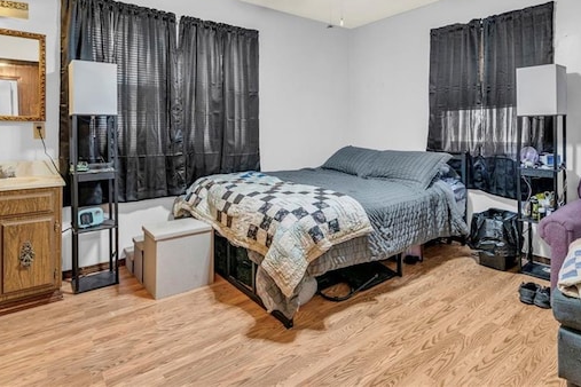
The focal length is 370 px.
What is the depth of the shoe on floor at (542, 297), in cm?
242.8
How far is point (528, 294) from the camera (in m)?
2.500
